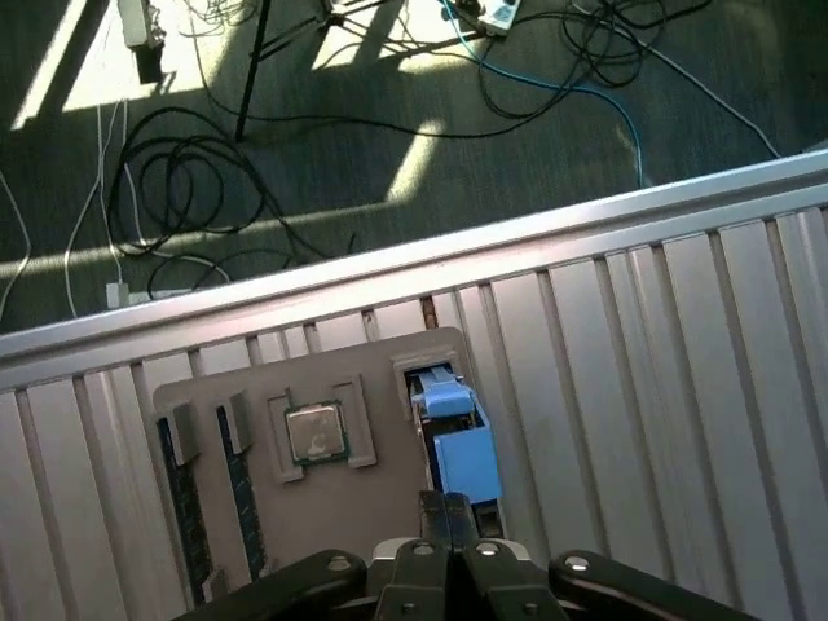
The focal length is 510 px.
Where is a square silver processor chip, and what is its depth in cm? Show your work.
Position in the image: (315, 426)
Edge pixels: (311, 405), (321, 459)
Apparent span = √((321 − 311)² + (459 − 405)²) = 55 px
Real span ≈ 3.5 cm
Distance from the camera = focal length × real span ÷ apparent span = 510 × 3.5 ÷ 55 = 32.5 cm
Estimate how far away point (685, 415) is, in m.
0.344
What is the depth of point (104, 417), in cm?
34.0
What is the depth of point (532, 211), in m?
1.187
